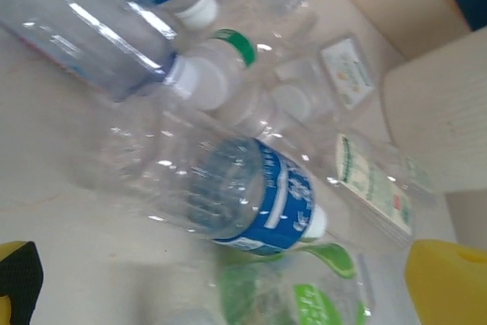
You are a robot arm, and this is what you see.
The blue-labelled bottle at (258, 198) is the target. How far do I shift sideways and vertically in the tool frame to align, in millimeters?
19 mm to the right and 46 mm down.
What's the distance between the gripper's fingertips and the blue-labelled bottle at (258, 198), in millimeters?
Approx. 99 mm.
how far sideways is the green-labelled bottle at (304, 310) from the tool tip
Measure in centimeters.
4.4 cm to the right.
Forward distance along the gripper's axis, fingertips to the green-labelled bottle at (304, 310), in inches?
Approx. 2.4 in.
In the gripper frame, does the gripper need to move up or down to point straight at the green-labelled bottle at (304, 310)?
Down.
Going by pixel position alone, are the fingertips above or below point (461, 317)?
Above.
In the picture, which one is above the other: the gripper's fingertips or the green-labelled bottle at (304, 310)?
The gripper's fingertips.
